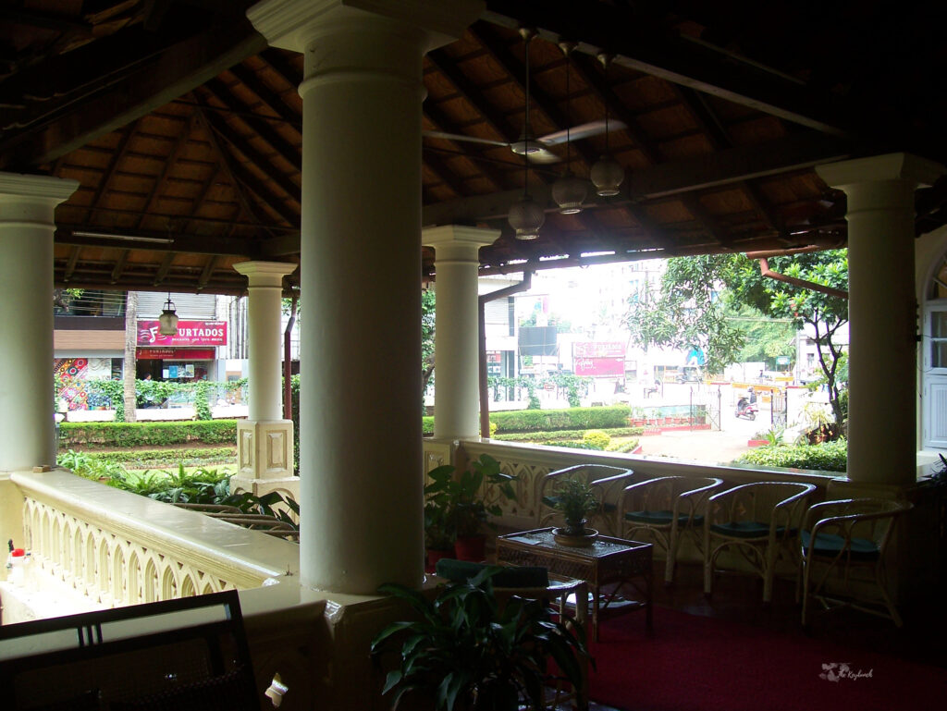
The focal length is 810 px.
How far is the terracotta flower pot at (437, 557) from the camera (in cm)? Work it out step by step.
Edge pixels: (425, 555), (453, 555)
Actual size ≈ 18.0 cm
Size in the image = 453 - 425 = 28 px
Depth = focal length * actual size / size in the image = 810 * 18.0 / 28 = 520.7 cm
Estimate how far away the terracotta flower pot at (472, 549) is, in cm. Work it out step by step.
Edge pixels: (454, 548), (485, 548)
Actual size ≈ 21.2 cm
Size in the image = 485 - 454 = 31 px
Depth = focal length * actual size / size in the image = 810 * 21.2 / 31 = 553.9 cm
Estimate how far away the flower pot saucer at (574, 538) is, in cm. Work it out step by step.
Edge pixels: (553, 536), (597, 537)
Actual size ≈ 26.7 cm
Size in the image = sqrt((597 - 553)^2 + (537 - 536)^2) = 44 px
Depth = focal length * actual size / size in the image = 810 * 26.7 / 44 = 491.5 cm
